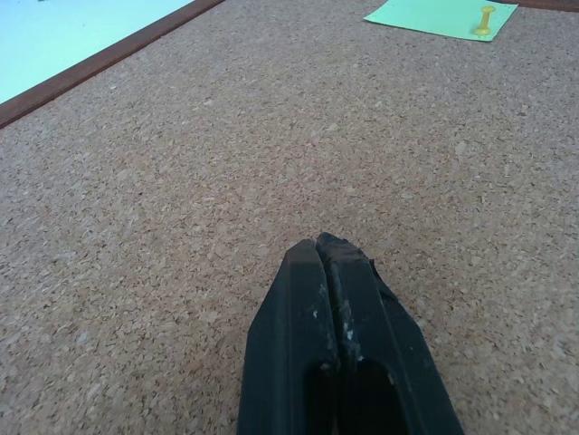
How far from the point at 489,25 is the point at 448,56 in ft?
0.138

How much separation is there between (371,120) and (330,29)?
0.091 metres

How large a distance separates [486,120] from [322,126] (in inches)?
2.60

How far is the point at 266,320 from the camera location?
7.2 centimetres

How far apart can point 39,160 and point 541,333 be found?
192 millimetres

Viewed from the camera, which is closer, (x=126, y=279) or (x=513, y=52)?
(x=126, y=279)

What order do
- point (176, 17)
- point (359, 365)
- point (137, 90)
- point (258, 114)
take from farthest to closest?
1. point (176, 17)
2. point (137, 90)
3. point (258, 114)
4. point (359, 365)

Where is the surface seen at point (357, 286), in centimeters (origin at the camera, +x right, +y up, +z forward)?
(1.4, -1.3, 7.1)

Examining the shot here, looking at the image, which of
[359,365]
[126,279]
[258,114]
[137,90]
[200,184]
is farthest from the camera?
[137,90]

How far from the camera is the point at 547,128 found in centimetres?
13.5

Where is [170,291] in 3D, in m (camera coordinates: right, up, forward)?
(-0.036, -0.021, 0.106)

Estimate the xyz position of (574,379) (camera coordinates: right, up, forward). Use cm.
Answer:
(6.7, -3.8, 8.2)

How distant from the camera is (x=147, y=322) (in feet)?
0.329

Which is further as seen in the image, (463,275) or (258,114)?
(258,114)

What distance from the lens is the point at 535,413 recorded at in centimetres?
7.9

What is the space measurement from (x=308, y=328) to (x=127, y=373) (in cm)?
5.9

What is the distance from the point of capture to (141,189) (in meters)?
0.134

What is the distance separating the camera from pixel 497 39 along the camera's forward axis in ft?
0.599

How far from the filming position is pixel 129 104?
173 mm

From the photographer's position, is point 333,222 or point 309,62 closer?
point 333,222

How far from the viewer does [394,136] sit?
0.140 m

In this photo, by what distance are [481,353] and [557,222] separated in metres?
0.053

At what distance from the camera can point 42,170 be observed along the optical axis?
14.7 centimetres
